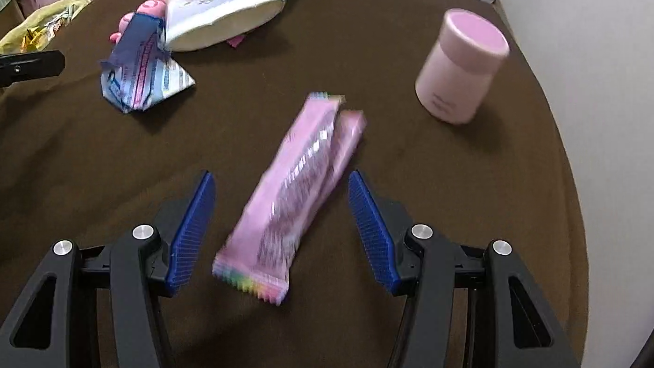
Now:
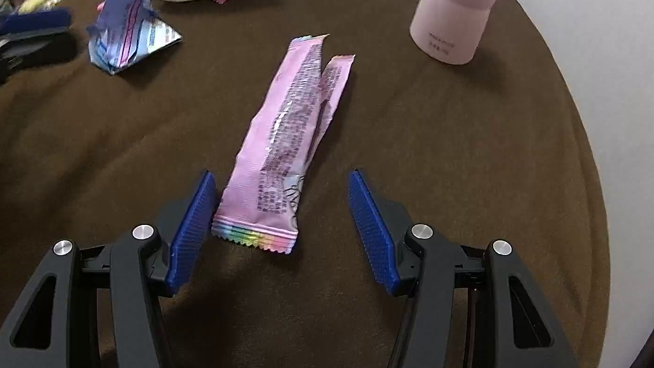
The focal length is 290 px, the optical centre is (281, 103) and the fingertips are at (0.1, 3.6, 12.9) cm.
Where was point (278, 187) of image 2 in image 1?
[277, 243]
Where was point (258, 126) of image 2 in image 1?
[266, 185]
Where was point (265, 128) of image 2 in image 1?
[273, 189]
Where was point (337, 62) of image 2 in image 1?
[344, 118]
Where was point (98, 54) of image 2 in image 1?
[111, 90]
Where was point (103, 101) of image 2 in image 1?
[115, 137]
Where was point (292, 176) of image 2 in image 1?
[291, 235]
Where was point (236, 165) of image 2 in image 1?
[242, 217]
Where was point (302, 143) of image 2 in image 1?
[305, 205]
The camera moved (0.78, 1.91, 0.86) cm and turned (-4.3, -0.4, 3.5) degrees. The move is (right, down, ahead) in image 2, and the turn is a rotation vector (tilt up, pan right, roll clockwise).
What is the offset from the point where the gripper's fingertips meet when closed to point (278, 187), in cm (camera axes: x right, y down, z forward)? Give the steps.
Same point in image 1: (277, 243)
Lens distortion: too large to triangulate
Depth ≈ 11.1 cm
Right of the camera = (x - centre x) · depth / focal length = (278 - 281) · 11.1 / 290 = -0.1 cm
Down from the camera = (y - centre y) · depth / focal length = (187 - 103) · 11.1 / 290 = 3.2 cm
From the fingertips = (right, down, depth) - fingertips = (-0.1, 3.2, 11.1) - (0.1, 3.6, 12.9) = (-0.2, -0.4, -1.8) cm
Would closing now pinch that exact spot? yes
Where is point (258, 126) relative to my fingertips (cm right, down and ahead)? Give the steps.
Same point in image 1: (266, 185)
Lens distortion: too large to triangulate
Depth ≈ 12.5 cm
Right of the camera = (x - centre x) · depth / focal length = (258 - 281) · 12.5 / 290 = -1.0 cm
Down from the camera = (y - centre y) · depth / focal length = (126 - 103) · 12.5 / 290 = 1.0 cm
From the fingertips = (right, down, depth) - fingertips = (-1.0, 1.0, 12.5) - (0.1, 3.6, 12.9) = (-1.1, -2.6, -0.4) cm
Would closing now pinch that exact spot? no
